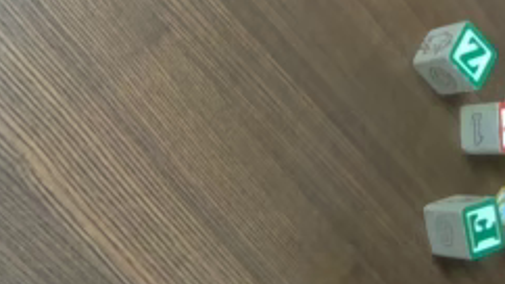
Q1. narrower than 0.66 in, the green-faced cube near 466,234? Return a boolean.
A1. false

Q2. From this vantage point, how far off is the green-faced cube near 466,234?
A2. 14.6 in

